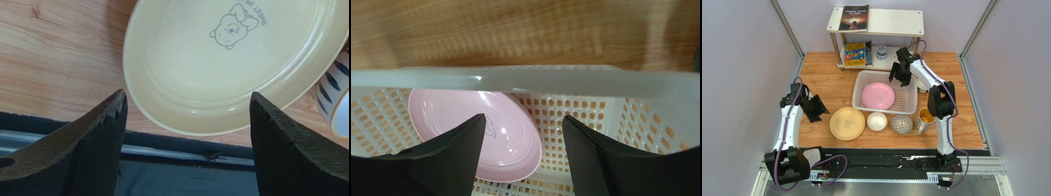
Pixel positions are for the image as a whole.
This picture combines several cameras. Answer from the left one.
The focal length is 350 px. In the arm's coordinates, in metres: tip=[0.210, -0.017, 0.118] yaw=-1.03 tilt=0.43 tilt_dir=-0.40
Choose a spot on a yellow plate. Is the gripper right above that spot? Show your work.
Yellow plate: at (240, 19)
Going straight down, the gripper lands at: (139, 7)
Error right in the picture ≈ 0.087 m
Error up in the picture ≈ -0.039 m
Picture right, in the arm's axes = (cos(yaw), sin(yaw)) = (cos(-1.03), sin(-1.03)) = (0.515, -0.857)
Picture up, in the arm's axes = (-sin(yaw), cos(yaw)) = (0.857, 0.515)
Move = error right × picture right + error up × picture up = 0.087 × (0.515, -0.857) + (-0.039) × (0.857, 0.515) = (0.011, -0.095) m
Goal = tip + move = (0.210, -0.017) + (0.011, -0.095) = (0.221, -0.112) m
Distance to move = √(0.011² + (-0.095)²) = 0.096 m
Lined up (within 0.02 m)? 0.096 ≥ 0.02, so no
